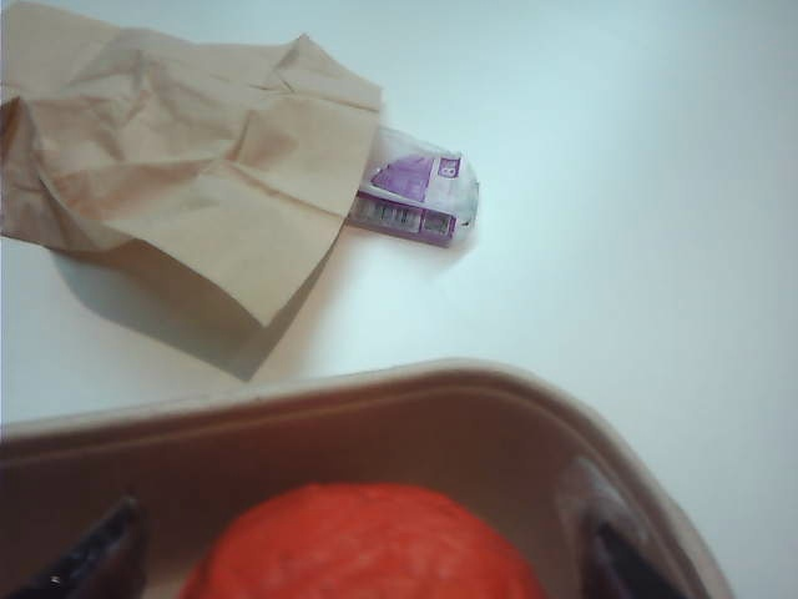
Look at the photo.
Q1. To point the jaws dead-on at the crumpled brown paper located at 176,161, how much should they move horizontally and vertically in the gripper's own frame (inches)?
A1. Left: 3.0 inches; up: 0.9 inches

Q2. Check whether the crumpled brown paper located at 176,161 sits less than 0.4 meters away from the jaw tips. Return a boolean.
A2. True

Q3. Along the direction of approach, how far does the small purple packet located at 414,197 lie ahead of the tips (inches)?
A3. Around 6.9 inches

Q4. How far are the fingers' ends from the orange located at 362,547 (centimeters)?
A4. Around 1.0 centimeters

